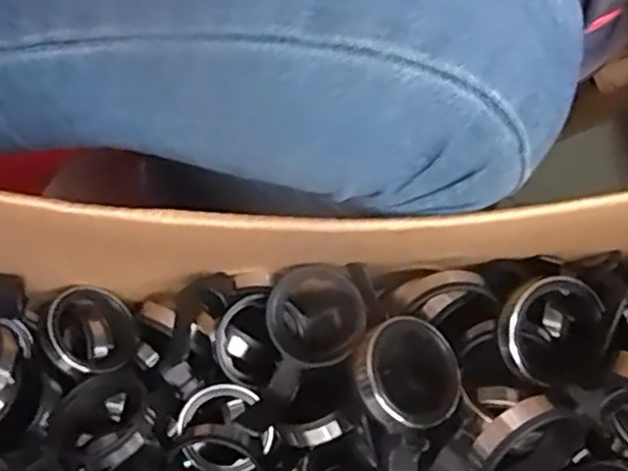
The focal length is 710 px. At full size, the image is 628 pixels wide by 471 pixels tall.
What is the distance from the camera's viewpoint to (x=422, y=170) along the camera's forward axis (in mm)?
272

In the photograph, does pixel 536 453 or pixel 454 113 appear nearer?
pixel 454 113

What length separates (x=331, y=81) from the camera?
0.260m

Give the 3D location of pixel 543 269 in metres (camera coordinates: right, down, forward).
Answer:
(0.155, 0.024, 0.482)

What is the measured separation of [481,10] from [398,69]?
3.3 centimetres

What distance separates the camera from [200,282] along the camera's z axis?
519 mm

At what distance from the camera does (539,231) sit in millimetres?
473

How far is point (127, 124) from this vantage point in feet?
1.034

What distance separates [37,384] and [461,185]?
370 millimetres

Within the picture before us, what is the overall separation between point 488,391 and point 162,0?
12.32 inches

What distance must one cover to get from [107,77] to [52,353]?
29.8cm

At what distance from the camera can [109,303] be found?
0.566 meters

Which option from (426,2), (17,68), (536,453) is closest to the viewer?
(426,2)

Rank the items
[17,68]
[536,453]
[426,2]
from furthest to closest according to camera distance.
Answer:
[536,453] > [17,68] > [426,2]

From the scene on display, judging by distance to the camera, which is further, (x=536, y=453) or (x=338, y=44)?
(x=536, y=453)

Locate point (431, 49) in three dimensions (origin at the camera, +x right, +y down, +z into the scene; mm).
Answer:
(40, -62, 250)

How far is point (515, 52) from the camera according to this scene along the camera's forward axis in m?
0.254

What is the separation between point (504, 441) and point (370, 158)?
20.6 cm

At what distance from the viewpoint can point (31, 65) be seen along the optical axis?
11.90 inches

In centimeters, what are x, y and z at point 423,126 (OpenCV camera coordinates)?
(3.9, -3.8, 26.1)

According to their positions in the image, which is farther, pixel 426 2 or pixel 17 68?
pixel 17 68

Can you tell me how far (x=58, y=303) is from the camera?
541 mm

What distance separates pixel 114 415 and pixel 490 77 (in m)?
0.418
